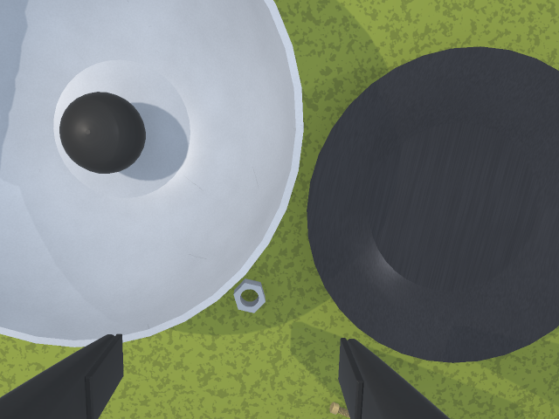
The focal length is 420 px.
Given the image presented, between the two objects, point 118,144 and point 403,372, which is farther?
point 403,372

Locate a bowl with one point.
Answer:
(62, 220)

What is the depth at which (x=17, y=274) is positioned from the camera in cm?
19.8

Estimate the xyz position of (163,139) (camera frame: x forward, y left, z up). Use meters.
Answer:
(0.228, 0.063, 0.038)

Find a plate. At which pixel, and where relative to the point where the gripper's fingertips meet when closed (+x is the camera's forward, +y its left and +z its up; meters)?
(465, 204), offset (0.087, -0.122, 0.056)

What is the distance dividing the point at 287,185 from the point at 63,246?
0.129 m

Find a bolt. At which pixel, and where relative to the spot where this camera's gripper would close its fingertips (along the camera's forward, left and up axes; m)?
[338,409], offset (0.099, -0.053, -0.066)

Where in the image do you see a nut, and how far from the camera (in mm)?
[248, 305], 242 mm

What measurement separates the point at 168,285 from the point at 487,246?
0.178 metres

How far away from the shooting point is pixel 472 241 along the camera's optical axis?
245 mm

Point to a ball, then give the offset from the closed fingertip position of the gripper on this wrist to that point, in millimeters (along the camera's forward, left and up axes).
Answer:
[102, 133], offset (35, 62, 88)

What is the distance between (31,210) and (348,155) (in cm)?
16.9

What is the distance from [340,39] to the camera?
22.9 centimetres

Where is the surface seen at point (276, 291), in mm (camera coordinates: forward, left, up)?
(247, 2, -48)

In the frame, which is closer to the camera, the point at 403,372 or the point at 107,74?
the point at 107,74

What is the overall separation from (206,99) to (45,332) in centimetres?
13.4

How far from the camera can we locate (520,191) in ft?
0.793

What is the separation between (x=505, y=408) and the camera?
0.869 feet

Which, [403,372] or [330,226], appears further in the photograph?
[403,372]

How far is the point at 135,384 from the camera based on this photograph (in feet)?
0.825

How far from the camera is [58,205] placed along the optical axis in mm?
225

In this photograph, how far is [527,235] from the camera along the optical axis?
0.246 m
